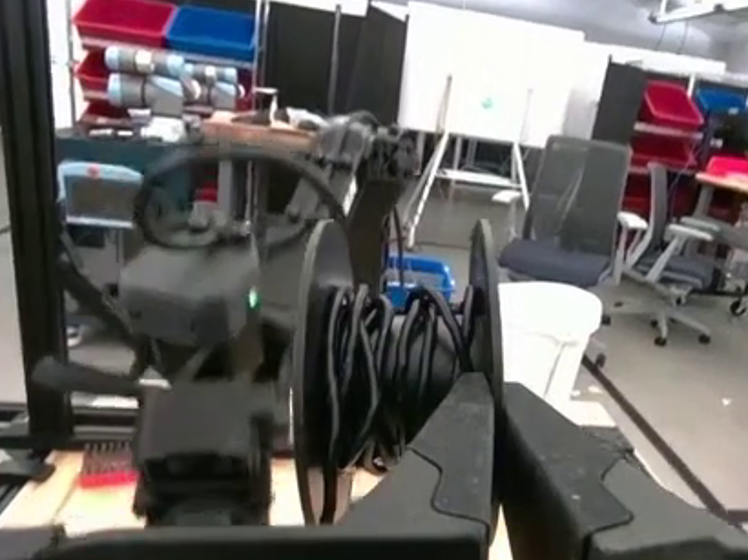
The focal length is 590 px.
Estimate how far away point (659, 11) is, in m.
5.188
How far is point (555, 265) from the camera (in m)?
2.730
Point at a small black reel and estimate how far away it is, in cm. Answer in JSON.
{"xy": [385, 354], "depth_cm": 12.7}
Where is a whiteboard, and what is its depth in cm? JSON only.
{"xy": [502, 55], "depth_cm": 466.6}
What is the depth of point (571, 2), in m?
5.129
